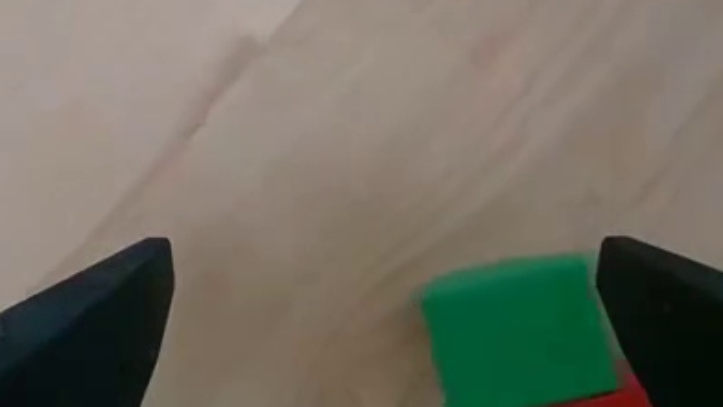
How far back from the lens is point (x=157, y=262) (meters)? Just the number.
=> 0.099
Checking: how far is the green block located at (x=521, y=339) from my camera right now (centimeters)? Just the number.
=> 12.9
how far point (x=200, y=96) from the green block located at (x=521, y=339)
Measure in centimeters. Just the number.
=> 9.5
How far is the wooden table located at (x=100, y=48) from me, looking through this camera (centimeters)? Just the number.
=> 14.7
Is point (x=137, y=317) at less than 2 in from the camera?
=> No
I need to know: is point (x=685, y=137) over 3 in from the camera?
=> Yes
